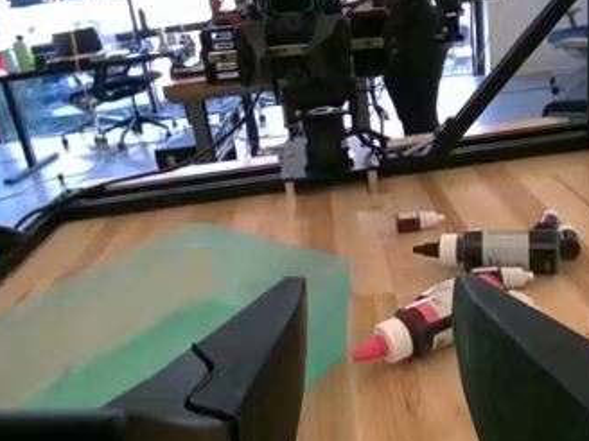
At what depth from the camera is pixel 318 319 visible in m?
0.384

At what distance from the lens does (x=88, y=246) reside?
2.284ft

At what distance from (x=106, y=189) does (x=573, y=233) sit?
2.084ft

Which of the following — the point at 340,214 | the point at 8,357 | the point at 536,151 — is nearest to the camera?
the point at 8,357

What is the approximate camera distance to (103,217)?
787 mm

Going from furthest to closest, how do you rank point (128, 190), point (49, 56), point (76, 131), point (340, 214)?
point (76, 131) → point (49, 56) → point (128, 190) → point (340, 214)

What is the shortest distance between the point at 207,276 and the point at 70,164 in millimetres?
3778

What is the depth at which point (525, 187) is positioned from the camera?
657mm

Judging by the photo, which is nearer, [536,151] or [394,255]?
[394,255]

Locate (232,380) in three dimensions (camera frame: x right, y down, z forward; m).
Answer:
(-0.007, 0.018, 0.067)

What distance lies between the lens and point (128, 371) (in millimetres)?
445

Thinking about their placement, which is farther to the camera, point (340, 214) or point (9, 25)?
point (9, 25)

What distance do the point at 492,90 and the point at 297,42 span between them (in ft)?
0.925

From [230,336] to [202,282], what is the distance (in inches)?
17.77

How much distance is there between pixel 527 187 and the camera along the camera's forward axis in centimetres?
65.6

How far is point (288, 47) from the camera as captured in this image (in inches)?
22.12

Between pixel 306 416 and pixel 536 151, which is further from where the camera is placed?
pixel 536 151

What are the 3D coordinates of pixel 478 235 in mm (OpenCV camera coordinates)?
(156, 13, 485)

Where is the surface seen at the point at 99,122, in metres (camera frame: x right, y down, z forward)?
(-1.351, -0.685, 4.121)

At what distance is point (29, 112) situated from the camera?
4229 millimetres

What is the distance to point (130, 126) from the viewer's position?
400.5cm

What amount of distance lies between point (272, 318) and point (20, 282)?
616mm

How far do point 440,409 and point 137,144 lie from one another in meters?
3.812
